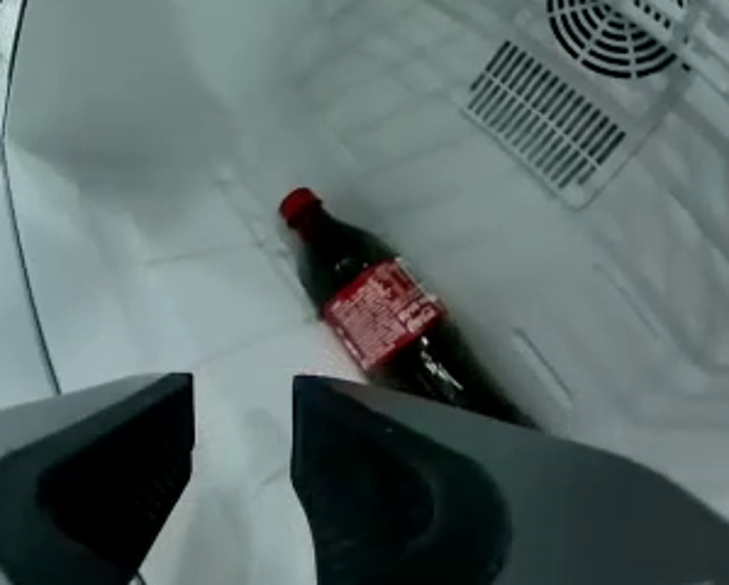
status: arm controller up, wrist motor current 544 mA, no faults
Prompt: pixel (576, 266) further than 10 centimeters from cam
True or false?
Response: True

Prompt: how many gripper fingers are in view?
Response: Two.

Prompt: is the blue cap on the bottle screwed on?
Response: The bottle's cap is on, but it's red, not blue.

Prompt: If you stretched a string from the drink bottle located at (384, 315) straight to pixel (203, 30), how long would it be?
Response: 21.5 centimeters

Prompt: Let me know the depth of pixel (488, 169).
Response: 23.2 centimeters

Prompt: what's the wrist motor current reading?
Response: The wrist motor current is 544 mA.

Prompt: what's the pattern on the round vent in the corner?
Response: It has concentric rings of dark curved slots split by spokes.

